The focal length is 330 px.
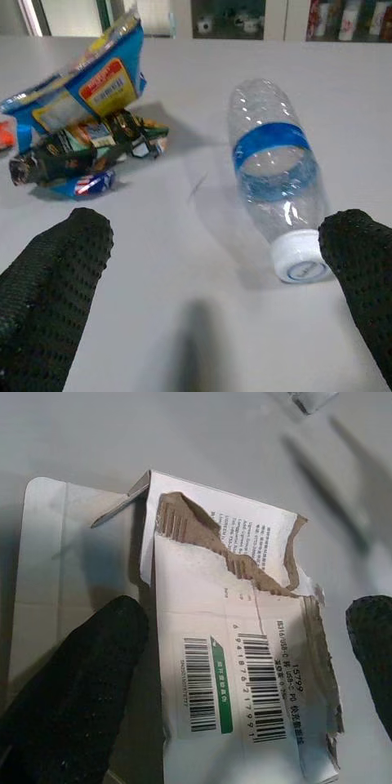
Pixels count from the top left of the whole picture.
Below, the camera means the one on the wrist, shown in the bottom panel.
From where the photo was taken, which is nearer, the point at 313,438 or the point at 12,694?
the point at 12,694

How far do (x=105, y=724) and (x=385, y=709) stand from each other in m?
0.065

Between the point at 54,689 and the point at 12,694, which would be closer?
the point at 54,689

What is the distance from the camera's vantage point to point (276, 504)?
0.176m

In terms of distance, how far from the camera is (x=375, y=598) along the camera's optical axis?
9.0cm

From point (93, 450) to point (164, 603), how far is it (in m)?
0.072

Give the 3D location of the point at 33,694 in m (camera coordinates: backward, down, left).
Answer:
(-0.062, 0.020, 0.030)

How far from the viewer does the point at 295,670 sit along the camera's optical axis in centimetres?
11.4

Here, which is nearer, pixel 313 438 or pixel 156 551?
pixel 156 551

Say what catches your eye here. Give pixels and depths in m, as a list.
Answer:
- torn white cardboard box (232,638): 0.109 m

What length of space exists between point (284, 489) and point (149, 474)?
0.100 m

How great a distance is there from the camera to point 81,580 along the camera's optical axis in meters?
0.106

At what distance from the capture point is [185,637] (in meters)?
0.100

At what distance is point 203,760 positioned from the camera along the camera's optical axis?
0.288 feet

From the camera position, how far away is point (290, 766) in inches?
3.95

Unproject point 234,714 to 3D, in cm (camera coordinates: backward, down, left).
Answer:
(-9.8, 3.8, -1.2)

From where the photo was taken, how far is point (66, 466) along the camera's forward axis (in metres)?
0.120

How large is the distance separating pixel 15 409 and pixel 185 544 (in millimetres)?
77
